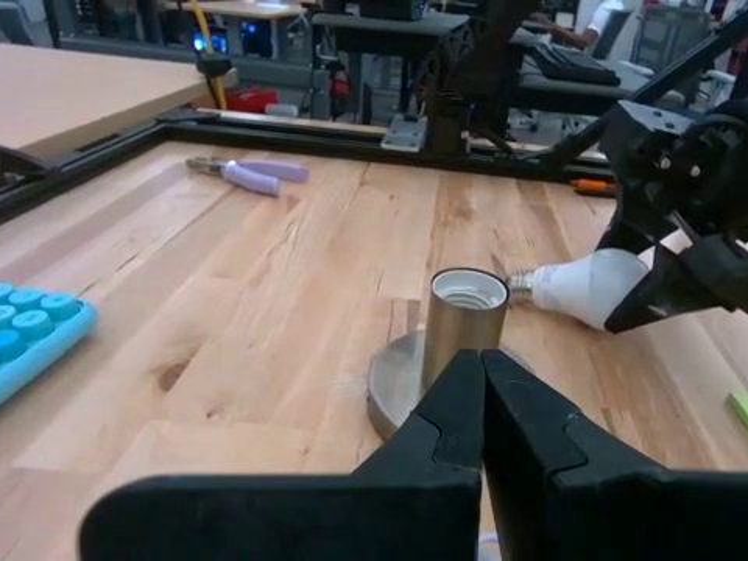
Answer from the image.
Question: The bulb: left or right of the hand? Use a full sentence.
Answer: The side of the gripper that the bulb is on is the right.

